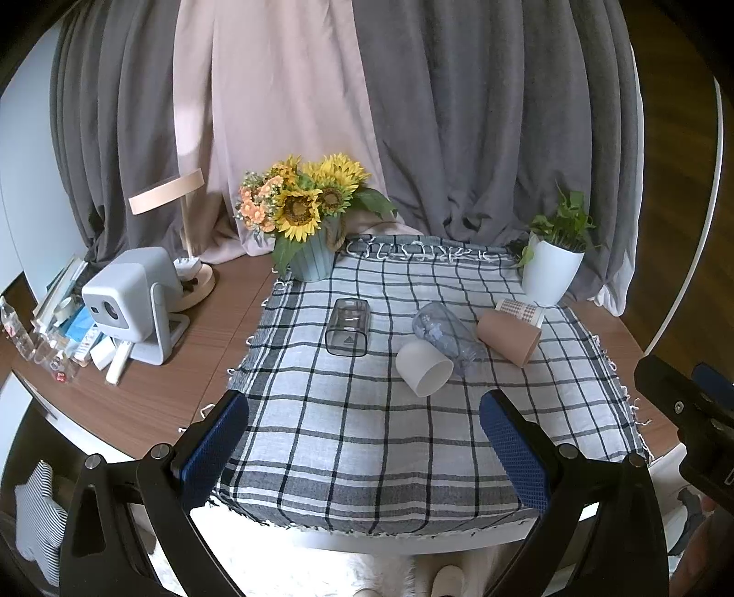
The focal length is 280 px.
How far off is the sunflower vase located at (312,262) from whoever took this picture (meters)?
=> The camera is 0.594 meters from the sunflower vase located at (312,262).
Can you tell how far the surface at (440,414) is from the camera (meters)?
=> The camera is 0.369 meters from the surface at (440,414).
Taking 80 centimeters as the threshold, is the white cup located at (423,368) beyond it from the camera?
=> No.
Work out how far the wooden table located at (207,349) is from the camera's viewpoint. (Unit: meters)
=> 0.467 meters, roughly.
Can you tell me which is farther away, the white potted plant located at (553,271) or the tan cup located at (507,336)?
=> The farther one is the white potted plant.
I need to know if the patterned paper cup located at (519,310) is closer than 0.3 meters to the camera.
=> No.
